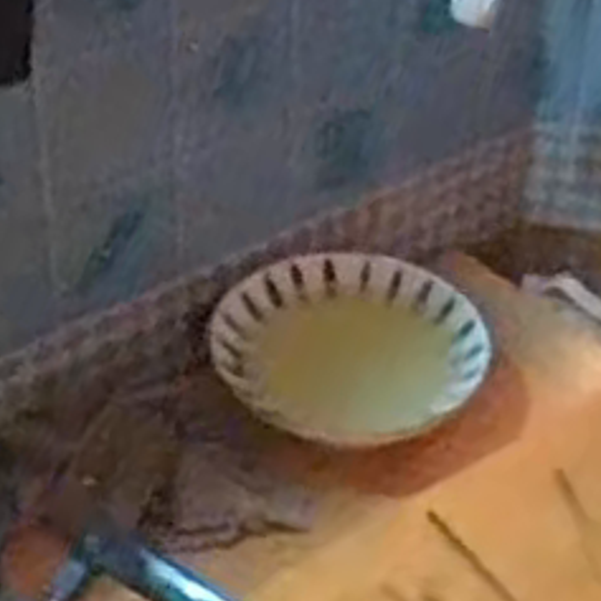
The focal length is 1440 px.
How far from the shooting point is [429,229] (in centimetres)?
126.5

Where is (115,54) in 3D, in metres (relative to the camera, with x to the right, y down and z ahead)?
(-0.131, -0.174, 1.010)

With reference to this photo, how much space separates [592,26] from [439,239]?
0.229 m

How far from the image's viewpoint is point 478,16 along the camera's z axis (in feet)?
3.369

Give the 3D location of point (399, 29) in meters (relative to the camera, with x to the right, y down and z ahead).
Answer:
(0.079, -0.215, 1.130)

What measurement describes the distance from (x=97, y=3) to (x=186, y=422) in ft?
0.985

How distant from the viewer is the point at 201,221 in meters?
1.140

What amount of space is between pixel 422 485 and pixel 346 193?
0.293 meters

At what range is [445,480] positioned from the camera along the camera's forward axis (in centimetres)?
100.9

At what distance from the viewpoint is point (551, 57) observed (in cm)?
122.7

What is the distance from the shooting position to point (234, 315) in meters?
1.108

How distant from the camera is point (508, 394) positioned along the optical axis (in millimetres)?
1085

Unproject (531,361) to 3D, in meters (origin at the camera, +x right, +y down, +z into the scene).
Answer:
(0.183, 0.048, 1.153)

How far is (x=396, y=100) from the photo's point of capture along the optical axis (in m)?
1.180

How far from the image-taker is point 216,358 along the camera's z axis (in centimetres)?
106.2

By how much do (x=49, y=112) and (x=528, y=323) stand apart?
1.474 feet

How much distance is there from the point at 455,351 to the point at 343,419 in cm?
9.7
